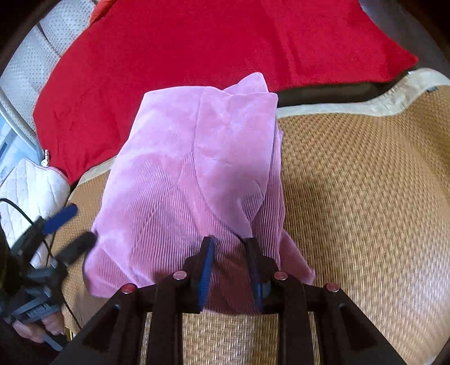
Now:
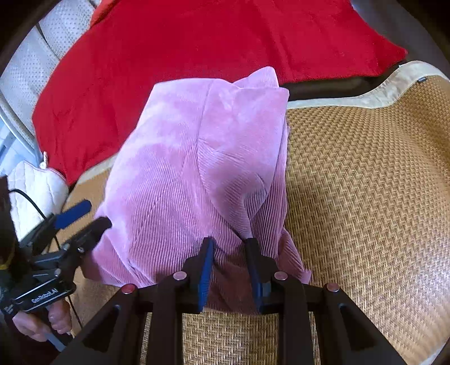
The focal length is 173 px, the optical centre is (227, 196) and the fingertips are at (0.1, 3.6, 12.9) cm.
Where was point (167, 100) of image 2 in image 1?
[159, 110]
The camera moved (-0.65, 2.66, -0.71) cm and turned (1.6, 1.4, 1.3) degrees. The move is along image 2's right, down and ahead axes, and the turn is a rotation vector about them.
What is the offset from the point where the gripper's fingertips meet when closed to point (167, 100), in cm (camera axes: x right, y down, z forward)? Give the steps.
In image 1: (159, 110)
Lens distortion: too large to triangulate
Depth by eye ~ 17.0 cm
Right of the camera ~ -6.9 cm
Down from the camera ~ -11.1 cm
Offset = (right, down, depth) - fingertips = (-6.9, -11.1, 17.0) - (0.1, 3.6, 12.9) = (-7.0, -14.7, 4.1) cm
Between the fingers? no
